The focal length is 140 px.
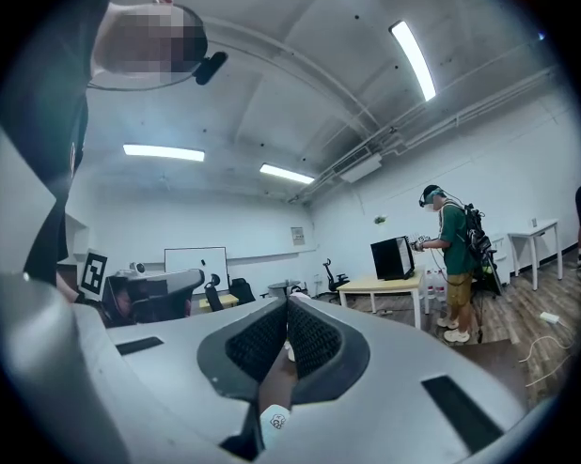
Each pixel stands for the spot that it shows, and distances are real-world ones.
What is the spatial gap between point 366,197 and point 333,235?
139.5 cm

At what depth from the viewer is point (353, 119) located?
2.048 m

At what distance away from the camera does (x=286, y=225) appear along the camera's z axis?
13.641ft

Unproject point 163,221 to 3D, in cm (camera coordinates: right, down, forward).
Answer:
(-274.9, -22.1, 244.5)

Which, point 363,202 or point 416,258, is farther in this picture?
point 363,202

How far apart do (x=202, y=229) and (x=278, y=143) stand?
8.175ft

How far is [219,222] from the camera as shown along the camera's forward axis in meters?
3.153

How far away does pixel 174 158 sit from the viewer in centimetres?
217.0

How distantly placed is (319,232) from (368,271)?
1897 mm

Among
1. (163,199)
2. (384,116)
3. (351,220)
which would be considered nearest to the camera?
(384,116)

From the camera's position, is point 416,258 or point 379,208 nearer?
point 416,258

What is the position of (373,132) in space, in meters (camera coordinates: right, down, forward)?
(1.744, -2.062, 2.346)

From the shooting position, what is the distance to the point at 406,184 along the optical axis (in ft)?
7.911

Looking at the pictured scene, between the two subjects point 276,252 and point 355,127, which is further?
point 276,252

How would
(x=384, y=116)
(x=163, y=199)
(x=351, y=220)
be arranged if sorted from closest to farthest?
(x=384, y=116) < (x=163, y=199) < (x=351, y=220)

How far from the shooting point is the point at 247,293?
2.986 metres

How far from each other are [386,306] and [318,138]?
11.814ft

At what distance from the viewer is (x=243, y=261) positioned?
3277 mm

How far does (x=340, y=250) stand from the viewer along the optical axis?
12.526 ft

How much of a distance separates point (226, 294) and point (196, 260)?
0.934 meters

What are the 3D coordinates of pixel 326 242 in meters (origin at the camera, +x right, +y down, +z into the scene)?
(1.098, 0.330, 4.227)

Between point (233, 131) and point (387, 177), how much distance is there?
3341 millimetres

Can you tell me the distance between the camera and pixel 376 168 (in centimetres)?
278.8
